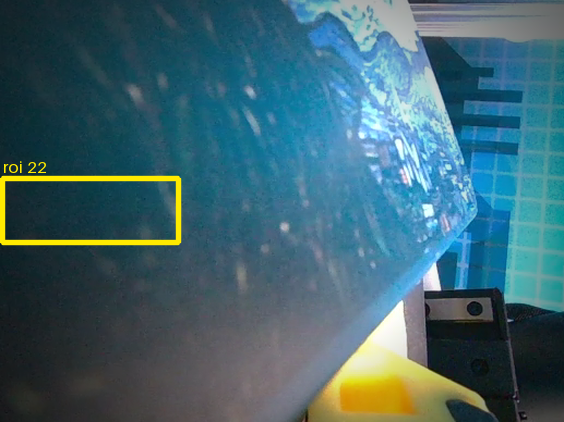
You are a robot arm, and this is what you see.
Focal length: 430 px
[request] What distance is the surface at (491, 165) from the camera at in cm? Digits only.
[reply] 66.1
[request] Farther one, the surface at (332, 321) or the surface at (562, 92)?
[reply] surface at (562, 92)
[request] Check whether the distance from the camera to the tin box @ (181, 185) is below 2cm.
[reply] No.
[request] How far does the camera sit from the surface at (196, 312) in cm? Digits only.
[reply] 4.5
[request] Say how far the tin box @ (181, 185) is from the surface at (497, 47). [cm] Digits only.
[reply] 77.7
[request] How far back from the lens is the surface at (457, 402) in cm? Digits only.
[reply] 6.2
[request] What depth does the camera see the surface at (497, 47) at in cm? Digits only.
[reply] 68.0
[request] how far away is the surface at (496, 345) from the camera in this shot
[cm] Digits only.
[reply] 15.5
